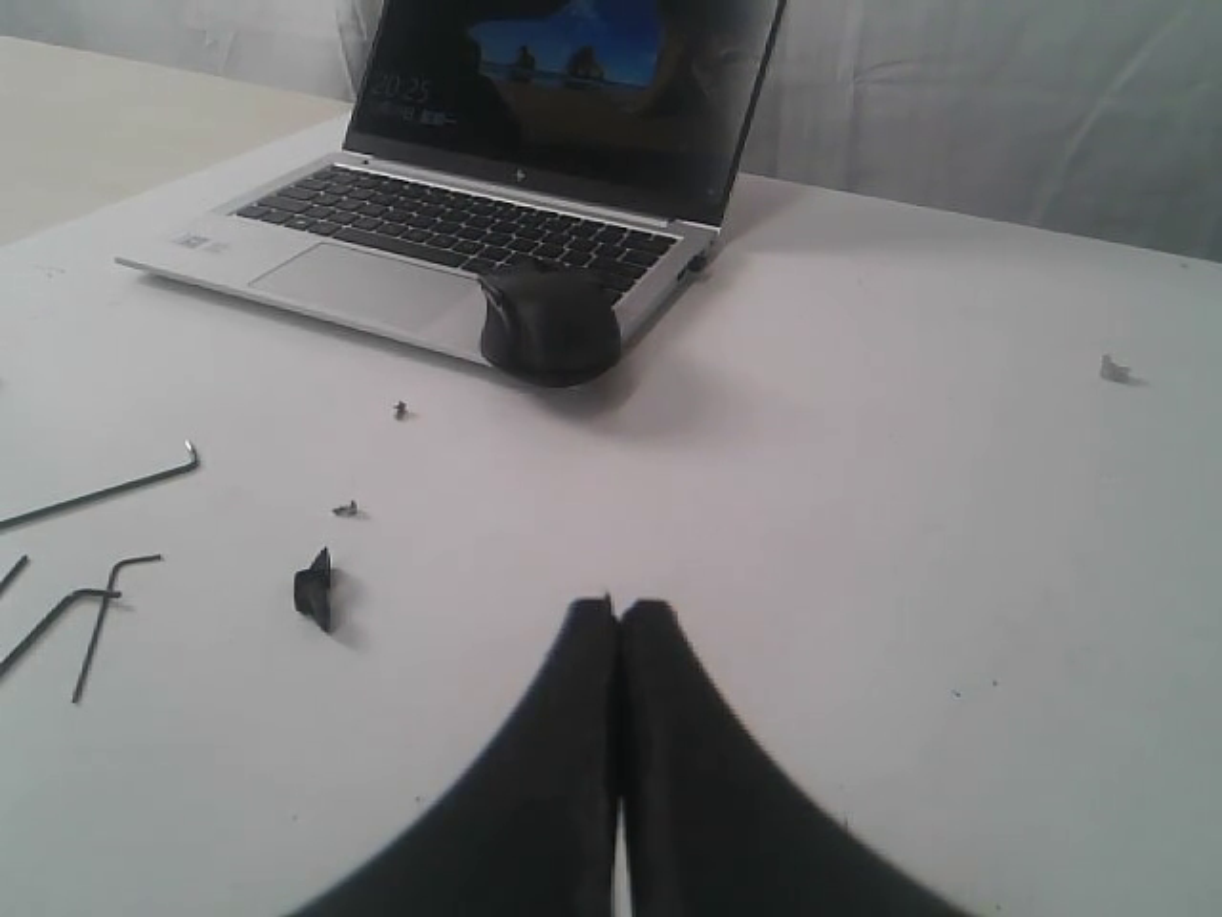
the black mouse est. width: 65mm
larger camera distance the black mouse or the laptop: The laptop
